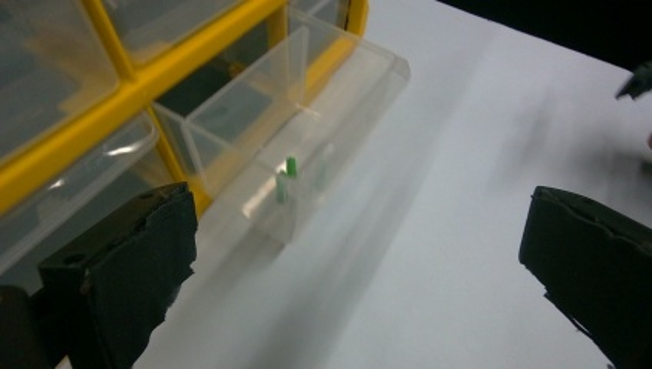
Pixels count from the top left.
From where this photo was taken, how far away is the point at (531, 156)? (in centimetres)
~31.0 centimetres
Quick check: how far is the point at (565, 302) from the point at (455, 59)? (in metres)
~0.366 metres
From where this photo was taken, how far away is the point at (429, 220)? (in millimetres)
~265 millimetres
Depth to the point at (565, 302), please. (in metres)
~0.075 metres
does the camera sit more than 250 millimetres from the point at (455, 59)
Yes
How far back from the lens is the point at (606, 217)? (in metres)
~0.068 metres
